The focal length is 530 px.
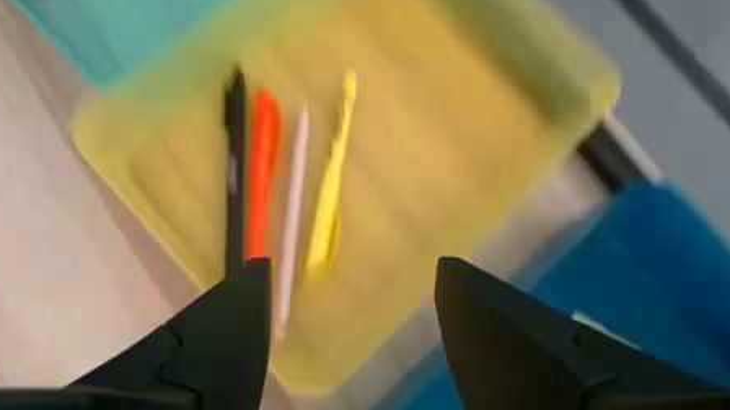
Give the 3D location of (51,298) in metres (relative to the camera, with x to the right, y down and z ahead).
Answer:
(-0.183, 0.055, 0.293)

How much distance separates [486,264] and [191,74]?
22.6cm

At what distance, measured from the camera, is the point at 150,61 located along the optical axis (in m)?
0.275

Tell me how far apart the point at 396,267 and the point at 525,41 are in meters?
0.170

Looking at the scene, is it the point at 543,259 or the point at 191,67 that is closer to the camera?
the point at 191,67

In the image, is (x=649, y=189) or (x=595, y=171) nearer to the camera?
(x=649, y=189)

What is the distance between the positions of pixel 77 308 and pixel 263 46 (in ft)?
0.671

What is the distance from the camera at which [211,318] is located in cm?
7.4

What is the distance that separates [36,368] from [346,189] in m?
0.209

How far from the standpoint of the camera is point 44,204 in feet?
0.996

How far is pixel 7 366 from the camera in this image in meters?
0.280

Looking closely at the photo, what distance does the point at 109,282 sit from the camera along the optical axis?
30.2cm

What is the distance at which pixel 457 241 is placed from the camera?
349 mm

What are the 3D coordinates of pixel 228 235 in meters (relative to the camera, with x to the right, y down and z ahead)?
(-0.083, 0.018, 0.317)

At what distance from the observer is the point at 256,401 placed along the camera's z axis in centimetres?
9.0

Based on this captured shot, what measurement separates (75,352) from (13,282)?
56 millimetres

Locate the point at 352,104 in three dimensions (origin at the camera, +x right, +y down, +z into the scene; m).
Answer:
(-0.009, -0.068, 0.358)

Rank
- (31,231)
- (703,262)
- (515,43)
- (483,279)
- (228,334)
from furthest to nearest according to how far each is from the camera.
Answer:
(515,43) → (703,262) → (31,231) → (483,279) → (228,334)

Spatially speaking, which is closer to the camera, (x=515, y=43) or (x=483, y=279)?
(x=483, y=279)

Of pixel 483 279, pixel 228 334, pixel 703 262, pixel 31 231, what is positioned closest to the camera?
pixel 228 334

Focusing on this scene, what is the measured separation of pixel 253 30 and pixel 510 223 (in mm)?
216

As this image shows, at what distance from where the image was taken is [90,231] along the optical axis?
1.003 ft

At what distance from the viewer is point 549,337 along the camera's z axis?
74 millimetres
